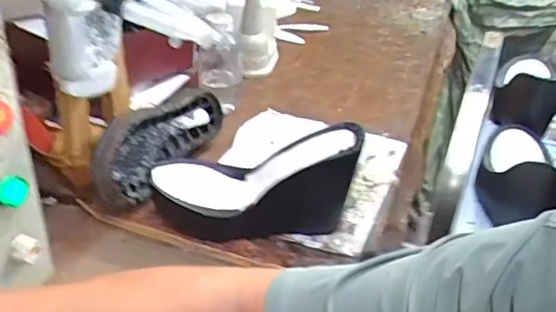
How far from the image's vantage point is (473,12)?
4.754 feet

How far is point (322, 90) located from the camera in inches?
39.62

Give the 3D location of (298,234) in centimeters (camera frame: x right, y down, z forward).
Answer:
(2.4, 9.2, 67.3)

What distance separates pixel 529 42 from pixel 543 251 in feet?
4.581

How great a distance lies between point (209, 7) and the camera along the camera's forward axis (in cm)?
119.6

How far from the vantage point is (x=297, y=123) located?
882mm

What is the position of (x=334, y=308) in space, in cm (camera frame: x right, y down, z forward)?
(3.4, 9.2, 34.3)

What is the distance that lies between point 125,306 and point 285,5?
3.478 feet

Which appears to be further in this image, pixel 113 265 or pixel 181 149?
pixel 181 149

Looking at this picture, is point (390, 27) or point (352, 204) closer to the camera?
point (352, 204)

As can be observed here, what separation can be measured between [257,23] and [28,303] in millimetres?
763

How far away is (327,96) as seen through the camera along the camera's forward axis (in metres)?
0.984

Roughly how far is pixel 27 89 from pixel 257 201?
0.439 metres

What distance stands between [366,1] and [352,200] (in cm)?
80.3

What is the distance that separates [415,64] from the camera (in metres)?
1.075

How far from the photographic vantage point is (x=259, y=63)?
1.012 m

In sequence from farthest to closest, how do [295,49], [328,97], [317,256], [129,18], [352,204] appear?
[295,49] → [328,97] → [352,204] → [317,256] → [129,18]

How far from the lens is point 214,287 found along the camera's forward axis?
404 mm

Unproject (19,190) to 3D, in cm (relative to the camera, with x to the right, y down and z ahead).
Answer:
(-23.4, 3.1, 51.4)

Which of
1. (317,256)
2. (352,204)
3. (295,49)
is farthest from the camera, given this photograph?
(295,49)

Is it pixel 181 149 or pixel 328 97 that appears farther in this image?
pixel 328 97

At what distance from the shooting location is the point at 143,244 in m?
0.656

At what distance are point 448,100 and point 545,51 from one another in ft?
1.009
